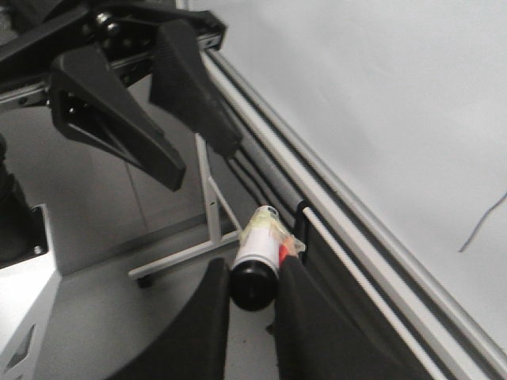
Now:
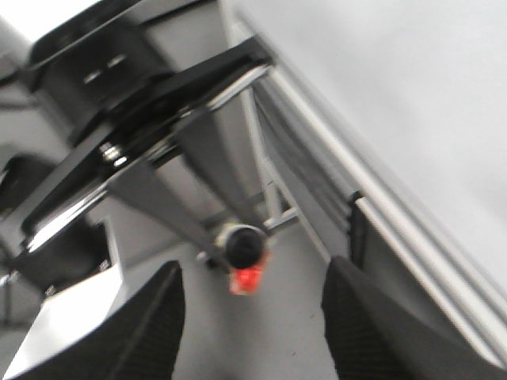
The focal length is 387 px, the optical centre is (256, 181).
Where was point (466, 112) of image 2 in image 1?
[410, 114]
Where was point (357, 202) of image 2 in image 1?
[304, 211]
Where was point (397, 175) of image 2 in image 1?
[344, 179]
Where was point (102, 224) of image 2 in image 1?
[39, 209]
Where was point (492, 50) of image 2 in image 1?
[437, 56]
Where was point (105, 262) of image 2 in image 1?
[38, 250]
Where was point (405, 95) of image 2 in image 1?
[358, 101]
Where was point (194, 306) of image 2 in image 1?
[119, 327]
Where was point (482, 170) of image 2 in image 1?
[420, 167]
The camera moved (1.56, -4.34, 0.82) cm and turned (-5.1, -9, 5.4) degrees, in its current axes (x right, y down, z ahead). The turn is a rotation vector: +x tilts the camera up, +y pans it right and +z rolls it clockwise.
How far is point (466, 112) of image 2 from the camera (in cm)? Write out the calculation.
Match in image 1: (410, 114)
Lens distortion: small
With the camera's turn undone = (410, 114) rotated by (5.1, 9, -5.4) degrees = (481, 52)
Shift in y = 52 − 112 = -60 px
Pixels from centre = 52 − 181 = -129 px
Depth = (focal length × move down − pixels from centre × move ahead) / shift = (387 × (-4.34) − (-129) × 0.82) / (-60) = (-1679.58 − (-105.78)) / (-60) = -1573.8 / (-60) = 26.2 cm
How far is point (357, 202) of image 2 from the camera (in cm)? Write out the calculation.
Match in image 1: (304, 211)
Lens distortion: small
With the camera's turn undone = (304, 211) rotated by (5.1, 9, -5.4) degrees = (368, 169)
Shift in y = 169 − 202 = -33 px
Pixels from centre = 169 − 181 = -12 px
Depth = (focal length × move down − pixels from centre × move ahead) / shift = (387 × (-4.34) − (-12) × 0.82) / (-33) = (-1679.58 − (-9.84)) / (-33) = -1669.74 / (-33) = 50.6 cm
